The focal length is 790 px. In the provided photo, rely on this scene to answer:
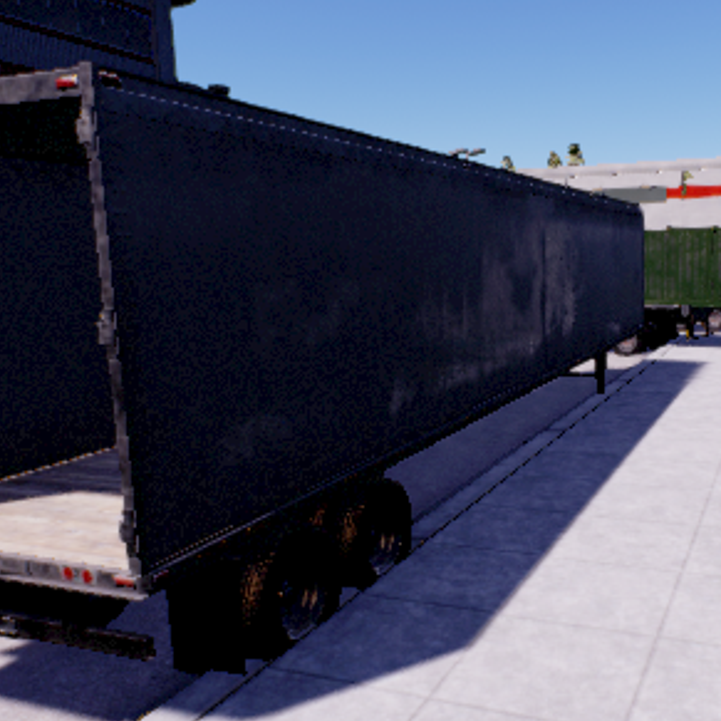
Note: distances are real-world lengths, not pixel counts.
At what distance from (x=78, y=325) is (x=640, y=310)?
13.0m

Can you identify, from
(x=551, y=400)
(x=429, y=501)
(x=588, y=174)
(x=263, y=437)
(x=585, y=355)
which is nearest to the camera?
(x=263, y=437)

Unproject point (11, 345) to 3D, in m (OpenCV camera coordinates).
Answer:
(-2.77, -0.11, 7.19)

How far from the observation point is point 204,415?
5.12 metres

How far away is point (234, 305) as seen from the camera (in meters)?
5.34

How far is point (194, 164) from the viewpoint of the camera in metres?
5.01

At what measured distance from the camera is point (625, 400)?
1432 centimetres

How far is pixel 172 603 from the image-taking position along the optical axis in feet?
19.0

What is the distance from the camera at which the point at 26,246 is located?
729cm

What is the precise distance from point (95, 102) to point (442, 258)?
4.24m

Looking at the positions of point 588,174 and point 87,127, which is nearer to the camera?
point 87,127

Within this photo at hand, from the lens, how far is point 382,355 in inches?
276

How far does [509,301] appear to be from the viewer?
9731 mm

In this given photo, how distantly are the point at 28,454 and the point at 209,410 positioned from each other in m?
2.89

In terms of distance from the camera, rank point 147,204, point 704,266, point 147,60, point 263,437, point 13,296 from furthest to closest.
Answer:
point 147,60 → point 704,266 → point 13,296 → point 263,437 → point 147,204

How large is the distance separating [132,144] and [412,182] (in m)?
3.33

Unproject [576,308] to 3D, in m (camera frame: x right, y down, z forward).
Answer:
(3.54, -0.85, 12.46)

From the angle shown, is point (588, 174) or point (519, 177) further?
point (588, 174)

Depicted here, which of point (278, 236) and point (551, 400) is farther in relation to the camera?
point (551, 400)

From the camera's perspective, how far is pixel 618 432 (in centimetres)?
1180

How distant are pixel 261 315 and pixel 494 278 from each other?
4385mm

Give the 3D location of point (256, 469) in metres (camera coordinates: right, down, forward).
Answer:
(-0.65, 0.74, 5.56)

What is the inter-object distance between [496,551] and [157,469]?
12.3 feet
